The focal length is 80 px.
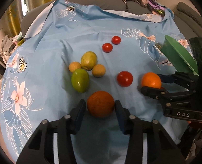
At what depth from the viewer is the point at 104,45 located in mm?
193

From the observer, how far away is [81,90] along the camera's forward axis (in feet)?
0.43

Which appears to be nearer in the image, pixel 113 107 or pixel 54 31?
pixel 113 107

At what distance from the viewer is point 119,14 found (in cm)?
37.6

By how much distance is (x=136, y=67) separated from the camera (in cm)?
18.6

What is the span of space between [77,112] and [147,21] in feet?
2.34

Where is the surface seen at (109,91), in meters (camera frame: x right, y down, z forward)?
(0.016, 0.018, 0.149)

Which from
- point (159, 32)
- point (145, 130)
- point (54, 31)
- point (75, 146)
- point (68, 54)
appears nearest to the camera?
point (145, 130)

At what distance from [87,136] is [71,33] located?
0.28 metres

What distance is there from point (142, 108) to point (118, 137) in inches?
2.84

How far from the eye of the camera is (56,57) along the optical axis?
0.15 metres

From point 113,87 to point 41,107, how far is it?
5.91 inches

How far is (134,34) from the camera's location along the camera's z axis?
243mm

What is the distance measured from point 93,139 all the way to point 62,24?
436 millimetres

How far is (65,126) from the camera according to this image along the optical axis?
6.1 cm

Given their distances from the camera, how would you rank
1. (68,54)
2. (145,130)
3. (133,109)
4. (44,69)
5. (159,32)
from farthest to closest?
(159,32)
(68,54)
(44,69)
(133,109)
(145,130)

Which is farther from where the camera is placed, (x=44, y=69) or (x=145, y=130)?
(x=44, y=69)

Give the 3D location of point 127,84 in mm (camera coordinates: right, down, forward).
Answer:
(48, 4, 141)

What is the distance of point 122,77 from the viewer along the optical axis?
0.14 m

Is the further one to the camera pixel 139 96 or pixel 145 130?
pixel 139 96

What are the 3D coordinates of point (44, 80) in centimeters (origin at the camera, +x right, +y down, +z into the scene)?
(-12.6, -0.3, 14.5)

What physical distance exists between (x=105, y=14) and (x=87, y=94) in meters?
0.50

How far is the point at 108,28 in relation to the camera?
0.918 feet
